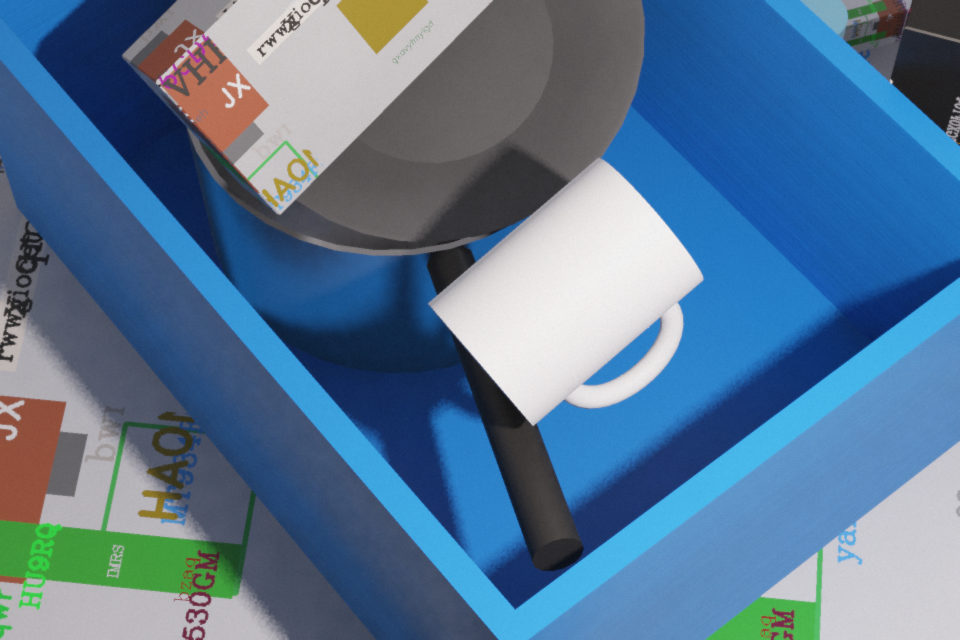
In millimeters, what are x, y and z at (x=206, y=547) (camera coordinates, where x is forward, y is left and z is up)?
(1081, 129, -108)

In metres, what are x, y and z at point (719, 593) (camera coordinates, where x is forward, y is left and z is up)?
(1.015, -0.107, -0.122)

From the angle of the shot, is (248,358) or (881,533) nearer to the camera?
(248,358)

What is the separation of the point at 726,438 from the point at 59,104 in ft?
1.167

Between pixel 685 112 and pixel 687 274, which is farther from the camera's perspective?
pixel 685 112

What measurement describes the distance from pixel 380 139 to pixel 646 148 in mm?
187

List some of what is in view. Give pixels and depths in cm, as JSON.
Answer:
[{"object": "mug", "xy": [573, 296], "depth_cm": 90.9}]

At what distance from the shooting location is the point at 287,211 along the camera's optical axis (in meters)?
1.167

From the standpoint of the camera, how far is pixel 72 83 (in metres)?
1.110

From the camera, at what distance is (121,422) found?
1.114 metres

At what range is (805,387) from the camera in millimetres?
1121

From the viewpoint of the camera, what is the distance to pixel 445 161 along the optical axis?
3.465ft

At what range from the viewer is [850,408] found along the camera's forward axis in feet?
3.090

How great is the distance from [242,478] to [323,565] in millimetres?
68

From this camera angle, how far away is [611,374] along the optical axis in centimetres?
112.4

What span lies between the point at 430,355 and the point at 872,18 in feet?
1.001

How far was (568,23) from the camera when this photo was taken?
41.85 inches

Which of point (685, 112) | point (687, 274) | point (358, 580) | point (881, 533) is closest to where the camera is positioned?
point (687, 274)
